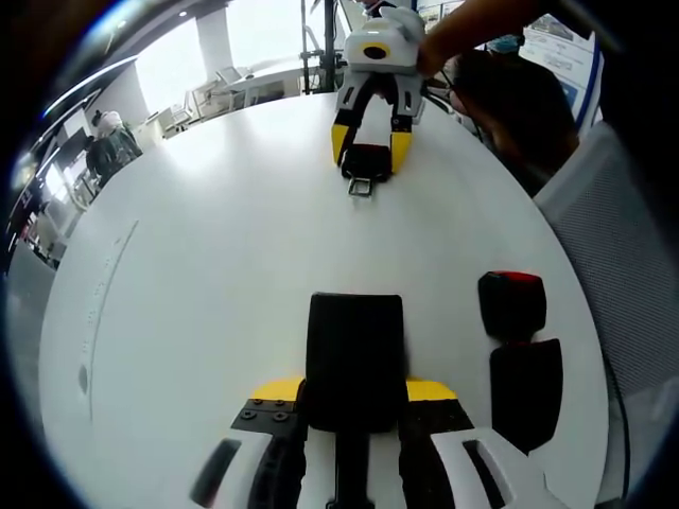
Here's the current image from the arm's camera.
How far back from the lens is the point at (179, 228)? Use inches.
=> 8in
For this image, is the camera closer to the point at (290, 181) or not, when compared with the point at (468, 217)? Answer yes or no.
=> no
What distance is the point at (388, 151) from the camera at? Use inches.
=> 8in
What distance separates the point at (386, 270) from the camera? Use inches.
=> 6in
Please tell me the depth of the point at (284, 328) as seen from the camera. Use inches.
=> 6in
The point at (284, 328) to the point at (388, 151), how far? Use inches.
=> 8in
The point at (279, 261): less than 4in from camera? Answer yes or no.
=> no
